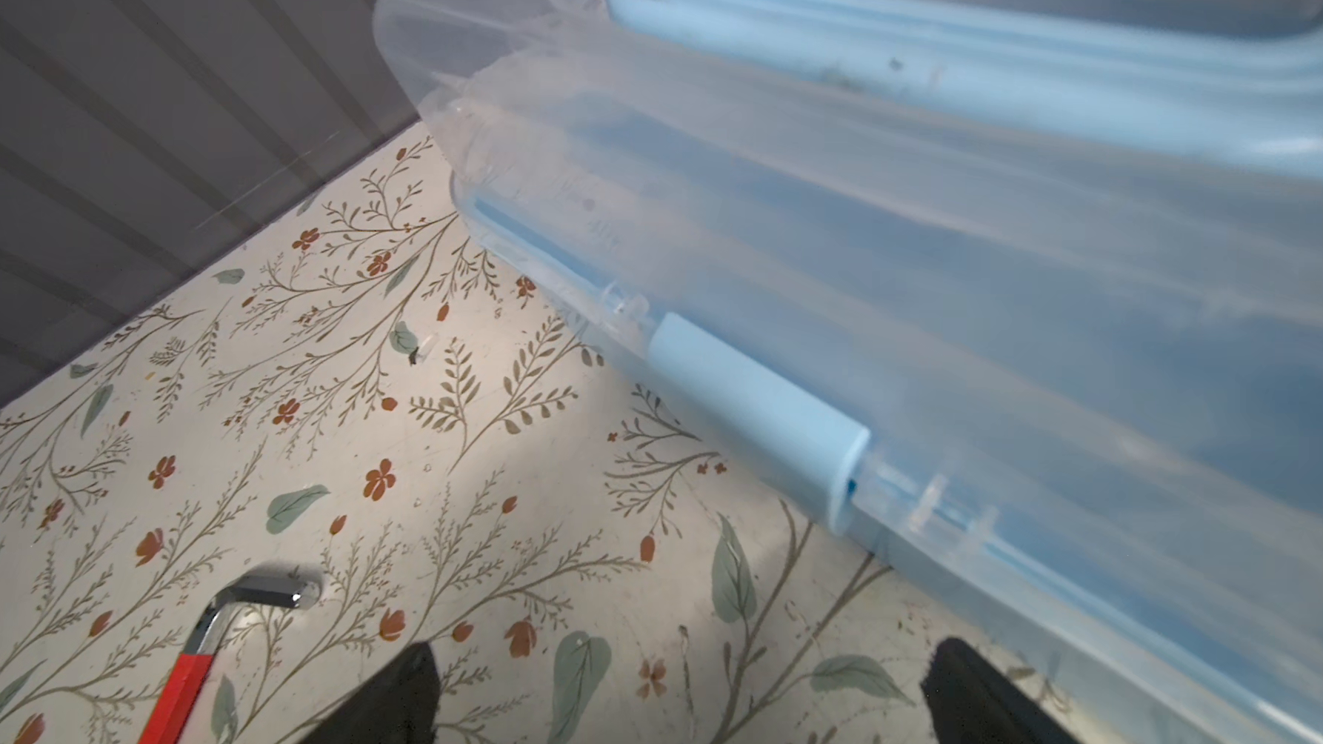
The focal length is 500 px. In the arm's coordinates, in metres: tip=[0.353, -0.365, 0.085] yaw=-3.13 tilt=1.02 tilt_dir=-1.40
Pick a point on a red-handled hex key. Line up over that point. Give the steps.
Red-handled hex key: pixel (172, 715)
Where the gripper would land: (737, 683)
Error right in the picture ≈ -0.217 m
Error up in the picture ≈ -0.006 m
Picture right, in the arm's axes = (cos(yaw), sin(yaw)) = (cos(-3.13), sin(-3.13)) = (-1.000, -0.012)
Picture up, in the arm's axes = (-sin(yaw), cos(yaw)) = (0.012, -1.000)
Move = error right × picture right + error up × picture up = -0.217 × (-1.000, -0.012) + (-0.006) × (0.012, -1.000) = (0.217, 0.009) m
Goal = tip + move = (0.353, -0.365) + (0.217, 0.009) = (0.570, -0.356) m
Length of the move = √(0.217² + 0.009²) = 0.217 m
Lined up to begin with (within 0.02 m)? 0.217 ≥ 0.02, so no
